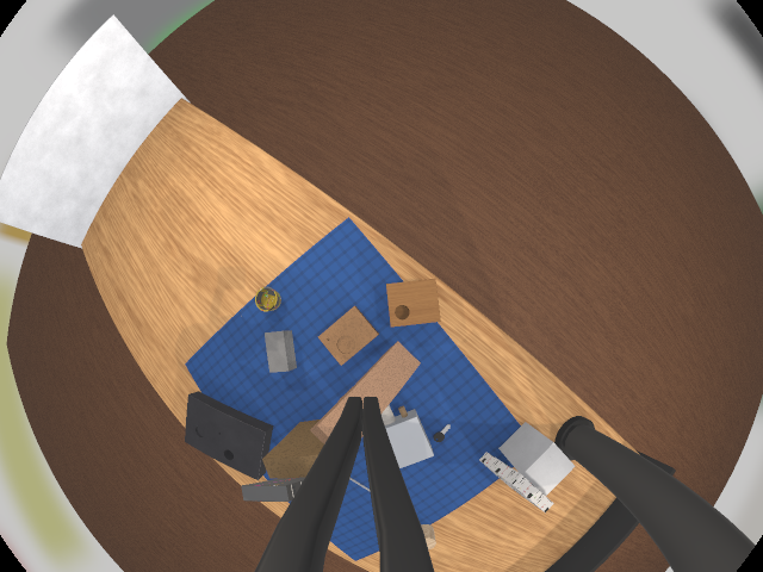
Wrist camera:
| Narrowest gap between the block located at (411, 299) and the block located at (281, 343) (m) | 0.170 m |
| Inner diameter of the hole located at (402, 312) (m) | 0.022 m |
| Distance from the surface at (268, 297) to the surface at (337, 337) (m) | 0.147 m |
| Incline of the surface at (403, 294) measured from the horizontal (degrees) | 0 degrees |
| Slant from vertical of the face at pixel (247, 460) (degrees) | 90 degrees |
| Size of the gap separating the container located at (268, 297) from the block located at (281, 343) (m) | 0.036 m |
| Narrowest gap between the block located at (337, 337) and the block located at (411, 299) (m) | 0.023 m |
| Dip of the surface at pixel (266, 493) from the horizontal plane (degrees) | 23 degrees |
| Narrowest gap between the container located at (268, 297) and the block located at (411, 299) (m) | 0.183 m |
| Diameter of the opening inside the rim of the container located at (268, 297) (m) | 0.038 m |
